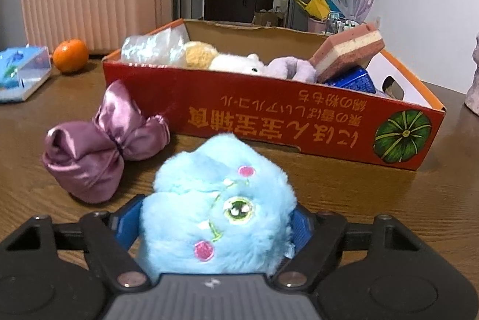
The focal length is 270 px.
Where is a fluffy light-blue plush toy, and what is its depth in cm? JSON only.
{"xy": [222, 205], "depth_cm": 11.0}
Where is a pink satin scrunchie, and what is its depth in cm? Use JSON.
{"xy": [85, 155], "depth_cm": 17.0}
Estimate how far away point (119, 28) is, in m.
0.421
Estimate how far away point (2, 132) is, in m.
0.260
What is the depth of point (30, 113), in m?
0.297
